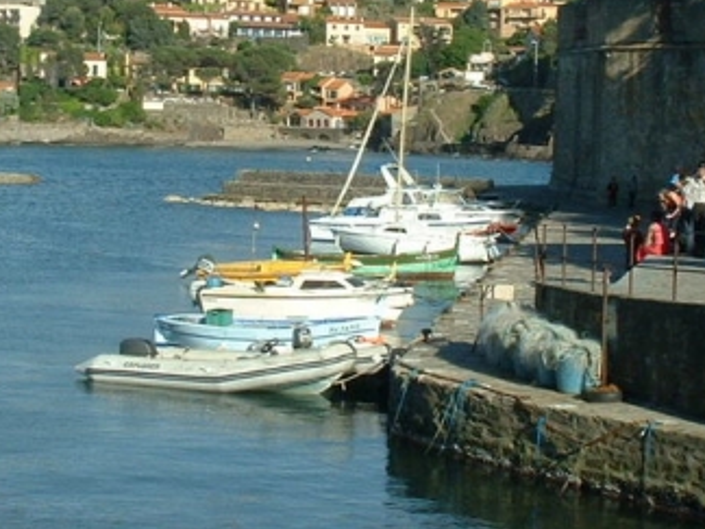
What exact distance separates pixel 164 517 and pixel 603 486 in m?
4.28

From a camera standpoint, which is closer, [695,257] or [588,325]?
[588,325]

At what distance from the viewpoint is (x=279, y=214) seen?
6658cm

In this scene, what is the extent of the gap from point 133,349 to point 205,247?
2533 centimetres

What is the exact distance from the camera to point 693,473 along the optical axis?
53.9ft

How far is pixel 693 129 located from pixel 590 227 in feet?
16.4

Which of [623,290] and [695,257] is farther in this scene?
[695,257]

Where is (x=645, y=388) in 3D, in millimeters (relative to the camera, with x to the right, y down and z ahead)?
(2971, 1256, 18321)

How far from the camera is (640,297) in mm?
18848

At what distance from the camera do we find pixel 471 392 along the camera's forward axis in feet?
63.8

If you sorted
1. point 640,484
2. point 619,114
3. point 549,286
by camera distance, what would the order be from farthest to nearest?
point 619,114, point 549,286, point 640,484

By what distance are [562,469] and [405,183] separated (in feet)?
120

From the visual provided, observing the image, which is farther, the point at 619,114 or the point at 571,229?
the point at 619,114

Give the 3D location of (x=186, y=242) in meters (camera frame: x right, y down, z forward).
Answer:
(-4.95, -0.65, 53.30)

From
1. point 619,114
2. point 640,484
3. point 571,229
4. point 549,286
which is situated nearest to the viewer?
point 640,484

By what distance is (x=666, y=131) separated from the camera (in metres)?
40.5

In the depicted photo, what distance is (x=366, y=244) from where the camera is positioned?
1805 inches

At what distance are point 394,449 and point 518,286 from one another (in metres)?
5.80

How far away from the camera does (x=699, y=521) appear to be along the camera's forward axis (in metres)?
16.3

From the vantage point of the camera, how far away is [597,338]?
63.1ft

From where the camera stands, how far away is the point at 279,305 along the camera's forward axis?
98.1 feet

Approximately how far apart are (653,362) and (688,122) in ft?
73.4

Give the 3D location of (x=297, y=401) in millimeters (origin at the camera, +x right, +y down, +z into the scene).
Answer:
(-756, 1864, 24540)
